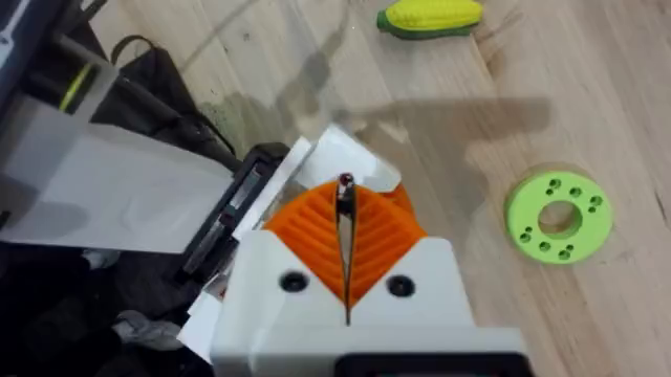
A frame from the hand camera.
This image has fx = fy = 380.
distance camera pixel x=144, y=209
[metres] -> 0.176 metres.
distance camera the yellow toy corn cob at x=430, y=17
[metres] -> 0.325 metres.
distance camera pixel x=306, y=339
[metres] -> 0.094 metres.
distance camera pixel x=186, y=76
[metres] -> 0.412 metres.
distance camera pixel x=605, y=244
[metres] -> 0.375 metres.
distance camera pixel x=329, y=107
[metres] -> 0.393 metres.
